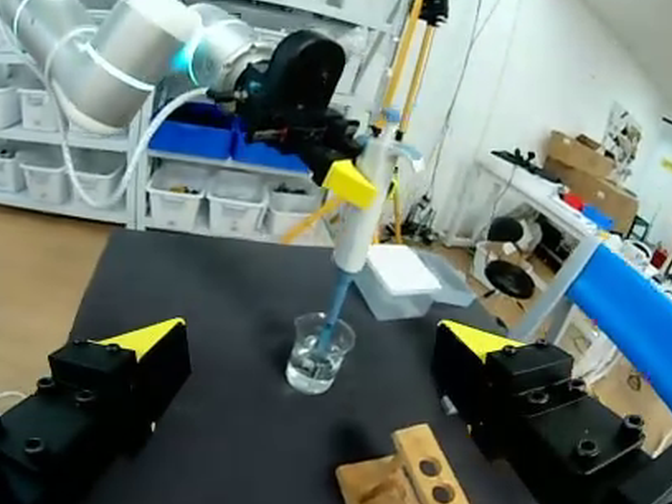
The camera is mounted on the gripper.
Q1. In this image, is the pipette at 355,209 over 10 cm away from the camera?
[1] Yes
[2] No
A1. 1

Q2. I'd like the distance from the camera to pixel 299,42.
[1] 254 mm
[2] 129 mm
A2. 1

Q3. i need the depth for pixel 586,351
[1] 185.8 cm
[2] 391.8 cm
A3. 1

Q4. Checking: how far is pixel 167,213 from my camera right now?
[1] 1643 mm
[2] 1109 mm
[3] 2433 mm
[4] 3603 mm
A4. 1

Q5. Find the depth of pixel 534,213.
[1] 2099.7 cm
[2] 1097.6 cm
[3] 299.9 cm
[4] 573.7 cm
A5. 3

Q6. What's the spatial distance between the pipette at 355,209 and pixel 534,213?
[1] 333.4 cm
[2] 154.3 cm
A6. 1

